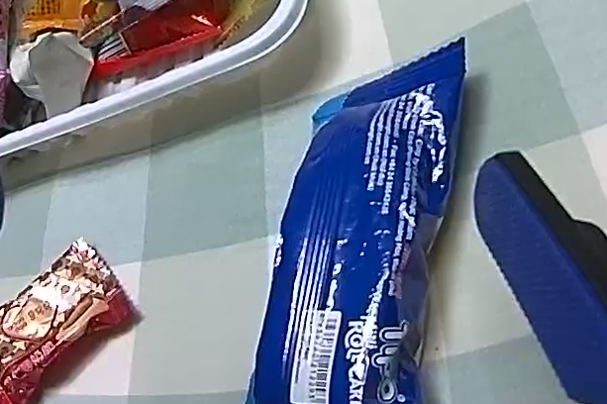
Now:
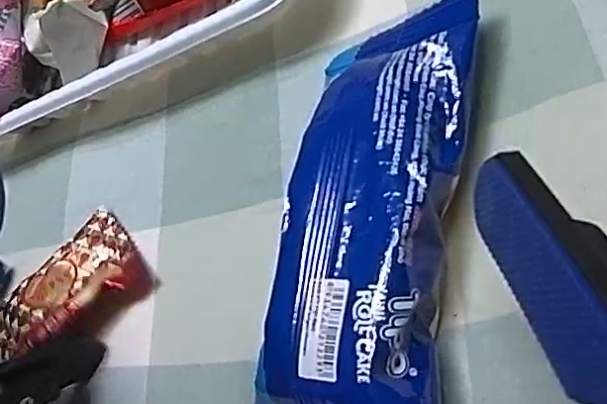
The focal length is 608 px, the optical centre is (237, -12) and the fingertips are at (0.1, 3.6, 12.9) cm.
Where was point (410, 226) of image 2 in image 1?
[400, 261]
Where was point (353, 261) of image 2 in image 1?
[345, 294]
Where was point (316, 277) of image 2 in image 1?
[308, 309]
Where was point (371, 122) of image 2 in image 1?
[363, 165]
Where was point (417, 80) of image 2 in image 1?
[406, 128]
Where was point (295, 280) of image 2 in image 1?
[287, 312]
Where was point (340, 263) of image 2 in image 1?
[332, 296]
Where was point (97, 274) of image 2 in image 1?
[79, 307]
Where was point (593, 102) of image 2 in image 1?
[569, 153]
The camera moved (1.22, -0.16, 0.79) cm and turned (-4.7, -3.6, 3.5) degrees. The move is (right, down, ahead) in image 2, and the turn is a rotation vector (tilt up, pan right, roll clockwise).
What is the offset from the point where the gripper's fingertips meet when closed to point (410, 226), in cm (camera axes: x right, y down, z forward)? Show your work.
Match in image 1: (400, 261)
Lens distortion: too large to triangulate
Depth ~ 12.7 cm
Right of the camera ~ 3.9 cm
Down from the camera ~ 5.4 cm
From the fingertips = (right, down, depth) - fingertips = (3.9, 5.4, 12.7) - (0.1, 3.6, 12.9) = (3.8, 1.8, -0.2) cm
Between the fingers? maybe
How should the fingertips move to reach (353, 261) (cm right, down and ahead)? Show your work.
Match in image 1: (345, 294)
Lens distortion: too large to triangulate
Depth ~ 12.7 cm
Right of the camera ~ 2.7 cm
Down from the camera ~ 6.2 cm
From the fingertips = (right, down, depth) - fingertips = (2.7, 6.2, 12.7) - (0.1, 3.6, 12.9) = (2.6, 2.6, -0.2) cm
Between the fingers? no
